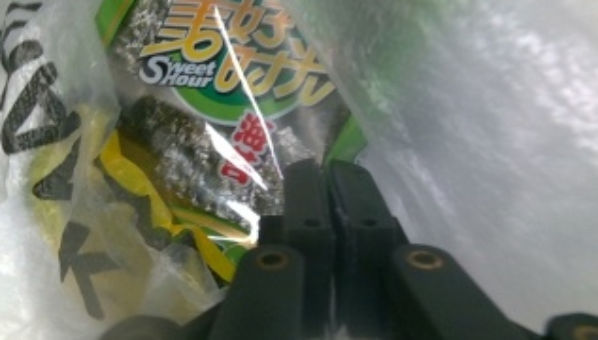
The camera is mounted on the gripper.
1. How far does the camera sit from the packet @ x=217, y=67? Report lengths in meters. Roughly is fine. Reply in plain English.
From the viewpoint of this photo, the packet @ x=217, y=67 is 0.12 m away.
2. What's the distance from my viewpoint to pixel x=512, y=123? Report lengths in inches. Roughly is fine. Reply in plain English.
The distance between the lens and pixel x=512, y=123 is 5 in.
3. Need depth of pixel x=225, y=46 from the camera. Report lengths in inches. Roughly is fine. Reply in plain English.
The distance between the lens and pixel x=225, y=46 is 5 in.
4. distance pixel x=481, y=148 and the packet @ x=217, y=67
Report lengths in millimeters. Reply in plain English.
The distance of pixel x=481, y=148 from the packet @ x=217, y=67 is about 81 mm.
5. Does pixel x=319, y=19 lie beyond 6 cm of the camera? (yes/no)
Yes
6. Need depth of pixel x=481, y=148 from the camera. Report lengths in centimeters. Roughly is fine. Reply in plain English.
From the lens, pixel x=481, y=148 is about 12 cm away.
